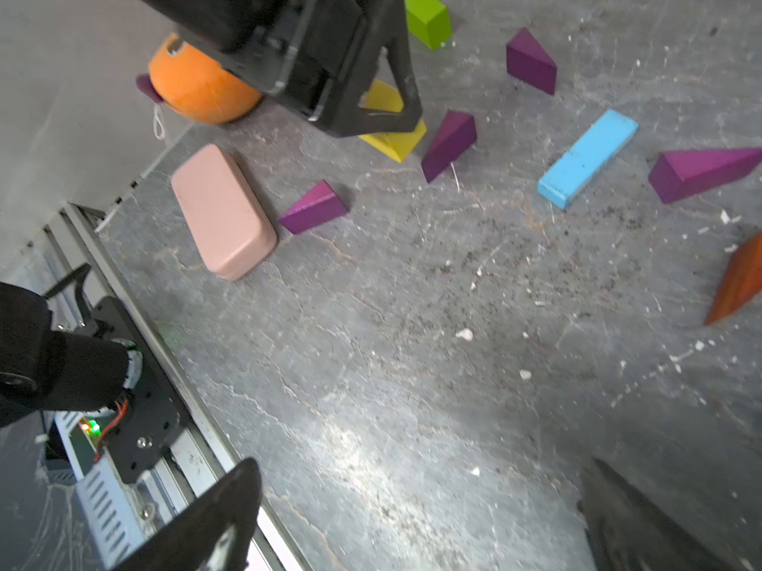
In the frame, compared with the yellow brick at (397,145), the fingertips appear lower.
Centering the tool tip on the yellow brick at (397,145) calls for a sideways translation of 22 millimetres to the left.
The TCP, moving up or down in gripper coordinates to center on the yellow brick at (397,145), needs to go 71 millimetres up.
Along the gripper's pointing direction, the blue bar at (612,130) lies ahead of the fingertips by 232 millimetres.
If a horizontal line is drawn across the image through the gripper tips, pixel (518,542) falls below it.
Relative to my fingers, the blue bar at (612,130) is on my right.
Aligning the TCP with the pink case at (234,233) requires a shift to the left.
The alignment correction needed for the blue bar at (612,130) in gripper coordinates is 151 millimetres to the right and 77 millimetres up.
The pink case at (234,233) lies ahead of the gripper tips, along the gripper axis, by 243 millimetres.
